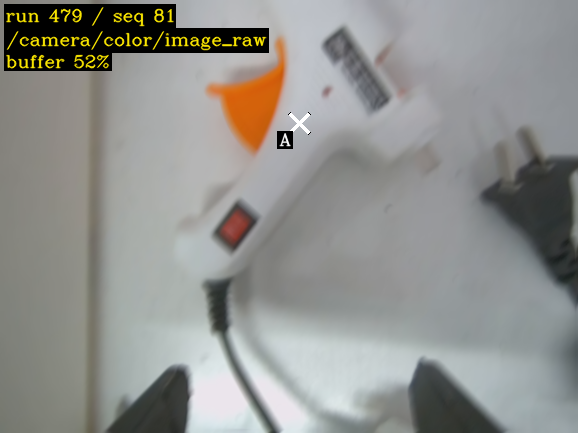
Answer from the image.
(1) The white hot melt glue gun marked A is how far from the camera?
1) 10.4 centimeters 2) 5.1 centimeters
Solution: 1) 10.4 centimeters
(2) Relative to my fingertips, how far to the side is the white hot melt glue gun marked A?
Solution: right 0.6 centimeters
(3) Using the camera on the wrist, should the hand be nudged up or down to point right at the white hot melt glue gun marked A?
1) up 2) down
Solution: 1) up
